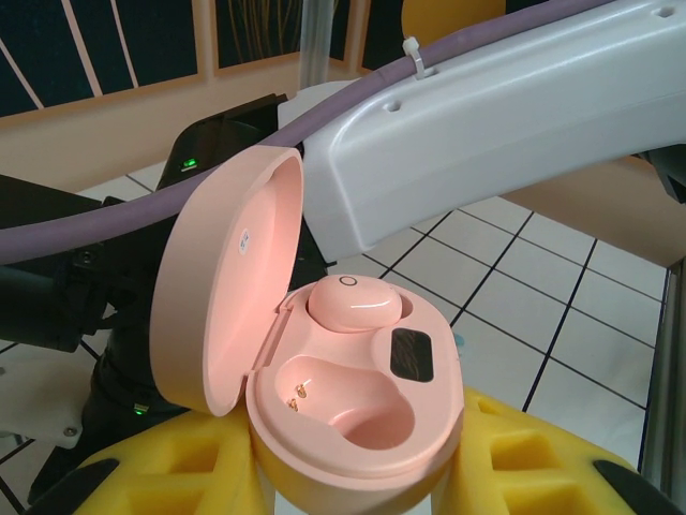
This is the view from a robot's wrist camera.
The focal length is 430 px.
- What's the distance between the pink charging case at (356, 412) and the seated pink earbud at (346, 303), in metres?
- 0.023 m
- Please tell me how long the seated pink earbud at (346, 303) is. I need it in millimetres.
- I make the seated pink earbud at (346, 303) about 21 mm.
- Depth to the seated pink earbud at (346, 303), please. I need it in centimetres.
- 9.1 cm or so.
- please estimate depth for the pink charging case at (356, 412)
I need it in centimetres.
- About 7.8 cm from the camera.
